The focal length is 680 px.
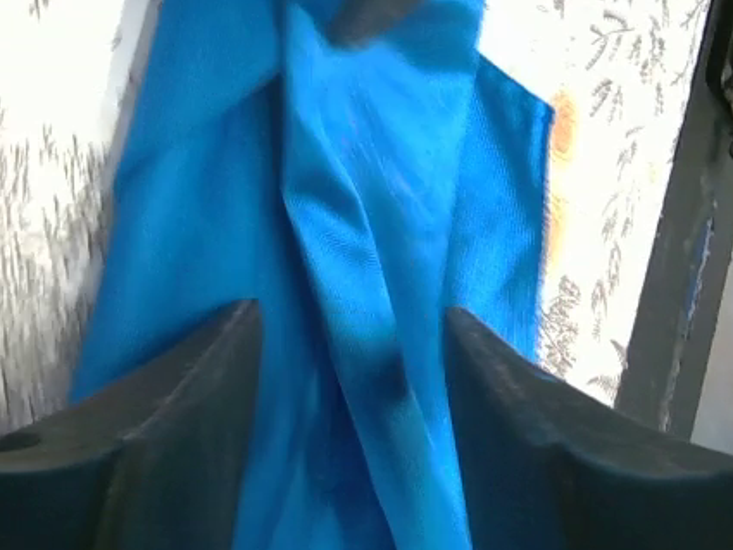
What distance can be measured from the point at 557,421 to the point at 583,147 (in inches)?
8.42

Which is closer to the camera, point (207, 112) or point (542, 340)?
point (207, 112)

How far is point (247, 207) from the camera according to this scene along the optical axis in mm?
148

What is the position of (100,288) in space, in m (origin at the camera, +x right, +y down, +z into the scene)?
(-0.051, 0.003, 0.128)

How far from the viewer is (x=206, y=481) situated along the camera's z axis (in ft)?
0.307

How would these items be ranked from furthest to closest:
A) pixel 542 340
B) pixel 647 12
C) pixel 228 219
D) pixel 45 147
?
1. pixel 647 12
2. pixel 542 340
3. pixel 228 219
4. pixel 45 147

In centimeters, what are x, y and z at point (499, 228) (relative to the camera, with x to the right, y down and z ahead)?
(4.5, -1.6, 22.8)

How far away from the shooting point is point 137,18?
130 millimetres

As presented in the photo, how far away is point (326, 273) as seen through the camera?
15.3 centimetres

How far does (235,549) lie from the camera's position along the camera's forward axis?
0.157 metres

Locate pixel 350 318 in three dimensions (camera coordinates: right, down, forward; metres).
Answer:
(-0.004, 0.010, 0.157)

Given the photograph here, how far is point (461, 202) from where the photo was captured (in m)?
0.214

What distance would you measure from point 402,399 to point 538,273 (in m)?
0.102

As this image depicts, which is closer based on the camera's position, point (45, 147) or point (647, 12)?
point (45, 147)

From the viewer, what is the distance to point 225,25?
132 mm

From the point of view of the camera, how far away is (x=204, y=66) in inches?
5.14

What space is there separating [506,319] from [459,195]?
0.047 m

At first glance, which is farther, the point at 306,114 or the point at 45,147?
the point at 306,114

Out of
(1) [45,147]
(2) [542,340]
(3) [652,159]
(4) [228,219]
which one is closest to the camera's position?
(1) [45,147]

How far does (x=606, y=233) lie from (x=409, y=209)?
0.506 feet

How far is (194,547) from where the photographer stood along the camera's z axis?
88 mm

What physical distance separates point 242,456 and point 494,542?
51 mm

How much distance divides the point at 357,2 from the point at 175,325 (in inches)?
2.96
